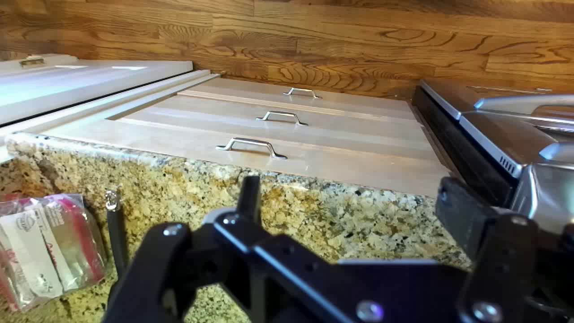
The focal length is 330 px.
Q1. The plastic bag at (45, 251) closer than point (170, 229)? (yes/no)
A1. no

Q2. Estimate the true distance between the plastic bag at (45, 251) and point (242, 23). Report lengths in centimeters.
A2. approx 100.3 centimeters

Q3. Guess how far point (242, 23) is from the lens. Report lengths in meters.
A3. 1.234 meters, roughly.

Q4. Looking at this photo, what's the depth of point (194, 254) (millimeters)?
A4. It's 108 millimeters away.

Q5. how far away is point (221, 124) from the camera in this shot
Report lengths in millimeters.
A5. Around 697 millimeters.

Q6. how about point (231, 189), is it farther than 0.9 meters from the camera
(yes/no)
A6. no

